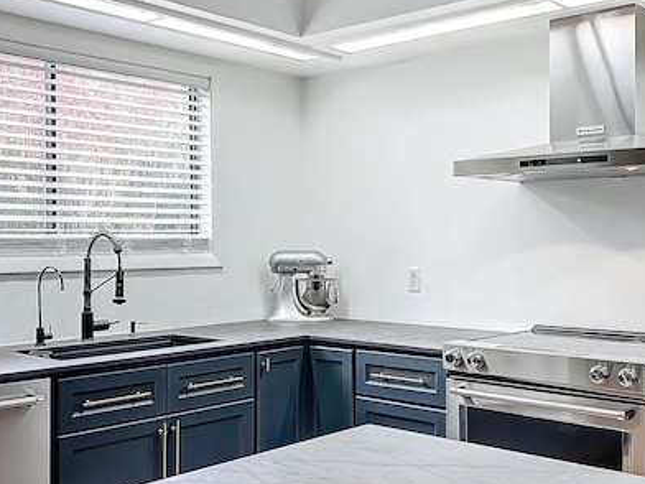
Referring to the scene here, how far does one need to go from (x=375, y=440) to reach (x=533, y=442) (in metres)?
1.34

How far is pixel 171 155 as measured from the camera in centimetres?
389

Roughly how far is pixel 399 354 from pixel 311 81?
70.3 inches

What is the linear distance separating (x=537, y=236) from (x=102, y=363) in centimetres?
183

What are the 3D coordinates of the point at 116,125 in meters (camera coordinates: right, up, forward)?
(-0.89, 0.50, 3.67)

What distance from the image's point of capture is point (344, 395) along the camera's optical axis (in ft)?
11.2

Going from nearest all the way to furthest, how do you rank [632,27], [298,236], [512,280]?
[632,27]
[512,280]
[298,236]

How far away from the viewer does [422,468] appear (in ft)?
4.69

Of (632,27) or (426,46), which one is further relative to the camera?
(426,46)

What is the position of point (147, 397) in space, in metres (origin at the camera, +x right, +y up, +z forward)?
(-0.62, -0.55, 2.98)

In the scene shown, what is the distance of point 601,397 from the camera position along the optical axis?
2.61 m

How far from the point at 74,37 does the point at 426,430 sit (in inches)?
83.4

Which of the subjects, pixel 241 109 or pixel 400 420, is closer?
pixel 400 420

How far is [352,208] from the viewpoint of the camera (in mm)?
4225

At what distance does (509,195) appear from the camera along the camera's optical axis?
359cm

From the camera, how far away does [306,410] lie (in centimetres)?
355

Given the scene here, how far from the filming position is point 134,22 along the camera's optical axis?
130 inches

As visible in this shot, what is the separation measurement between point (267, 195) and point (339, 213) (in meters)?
0.38

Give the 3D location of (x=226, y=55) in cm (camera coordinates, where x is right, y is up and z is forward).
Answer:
(-44, 87, 389)

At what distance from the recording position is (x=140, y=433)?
117 inches

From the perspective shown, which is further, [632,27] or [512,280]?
[512,280]

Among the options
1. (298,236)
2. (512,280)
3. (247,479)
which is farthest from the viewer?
(298,236)

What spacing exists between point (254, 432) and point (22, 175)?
1.36 m
